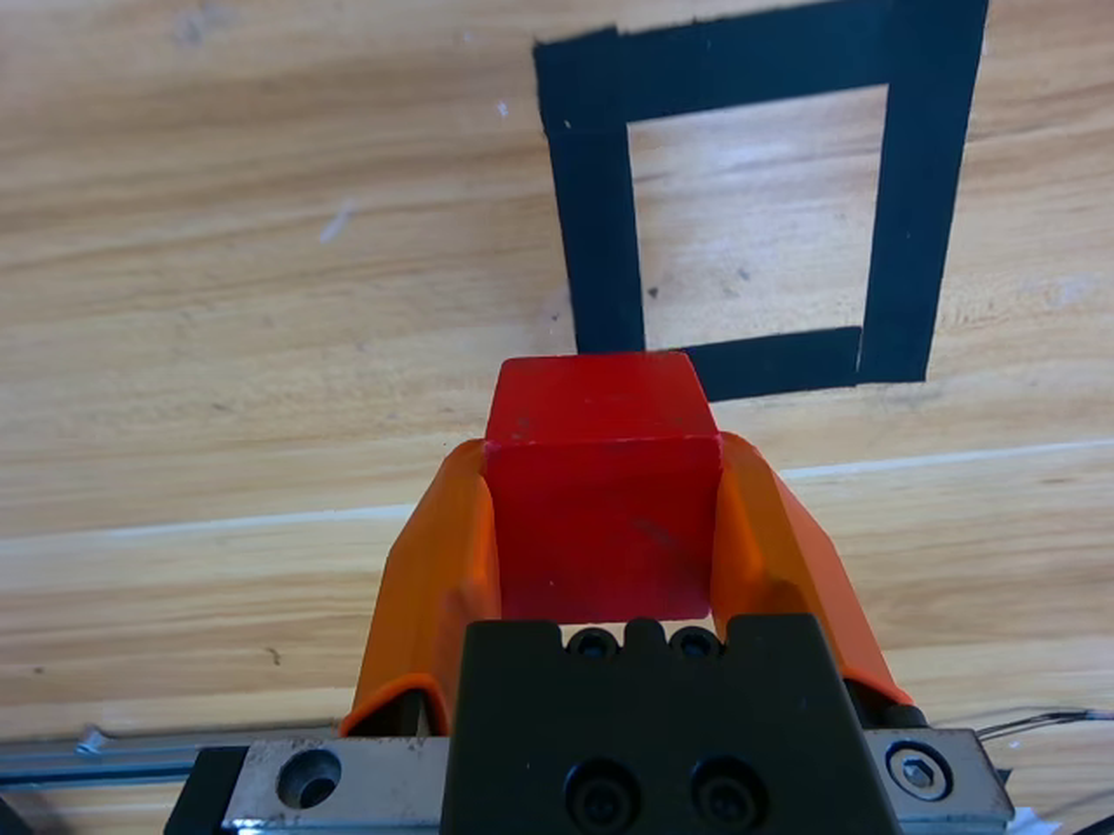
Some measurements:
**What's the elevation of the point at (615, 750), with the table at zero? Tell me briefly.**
It's 14.3 centimetres up.

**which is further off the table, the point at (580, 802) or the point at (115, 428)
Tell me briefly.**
It's the point at (580, 802).

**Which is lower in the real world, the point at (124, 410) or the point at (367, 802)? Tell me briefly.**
The point at (124, 410) is lower.

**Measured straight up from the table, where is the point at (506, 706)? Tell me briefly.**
Its height is 13.9 centimetres.

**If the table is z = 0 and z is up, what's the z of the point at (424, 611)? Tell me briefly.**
Its height is 11.6 centimetres.

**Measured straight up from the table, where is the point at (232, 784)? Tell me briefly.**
Its height is 14.1 centimetres.

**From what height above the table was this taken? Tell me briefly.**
It's 18.1 centimetres up.

